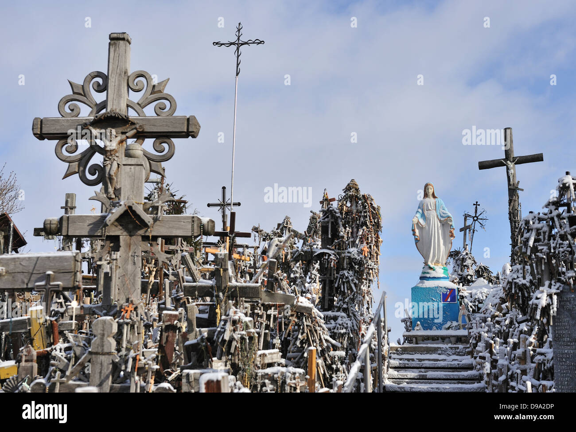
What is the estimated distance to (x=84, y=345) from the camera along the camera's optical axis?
713 cm

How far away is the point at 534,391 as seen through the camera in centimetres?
870

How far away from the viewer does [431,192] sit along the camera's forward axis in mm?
17438

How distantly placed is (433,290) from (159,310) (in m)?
9.01

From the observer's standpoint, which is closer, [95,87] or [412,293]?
[95,87]

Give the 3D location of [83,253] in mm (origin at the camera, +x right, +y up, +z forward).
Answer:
(-6031, -1095, 16531)

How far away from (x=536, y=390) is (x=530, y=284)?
1673mm

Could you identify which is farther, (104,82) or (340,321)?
(340,321)

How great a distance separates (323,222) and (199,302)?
3.30 m

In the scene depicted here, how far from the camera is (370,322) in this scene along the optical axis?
1223 cm

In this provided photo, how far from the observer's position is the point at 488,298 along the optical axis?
45.1 feet

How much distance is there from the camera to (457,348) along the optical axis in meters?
12.6

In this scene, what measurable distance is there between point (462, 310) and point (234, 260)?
21.0 feet

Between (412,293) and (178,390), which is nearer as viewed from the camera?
(178,390)

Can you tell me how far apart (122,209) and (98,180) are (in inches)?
31.4

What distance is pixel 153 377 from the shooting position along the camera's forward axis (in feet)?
21.3

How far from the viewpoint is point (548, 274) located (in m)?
8.53

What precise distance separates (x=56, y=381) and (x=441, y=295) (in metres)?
12.0

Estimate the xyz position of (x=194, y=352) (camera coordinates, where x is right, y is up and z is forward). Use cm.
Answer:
(-121, -176, 726)

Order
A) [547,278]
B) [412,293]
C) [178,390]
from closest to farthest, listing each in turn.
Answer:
1. [178,390]
2. [547,278]
3. [412,293]

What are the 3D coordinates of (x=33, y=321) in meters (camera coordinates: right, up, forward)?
(-3.86, -1.60, 8.50)

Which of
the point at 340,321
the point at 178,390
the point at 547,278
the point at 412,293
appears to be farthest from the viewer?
the point at 412,293

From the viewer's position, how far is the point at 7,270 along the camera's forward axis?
20.3ft
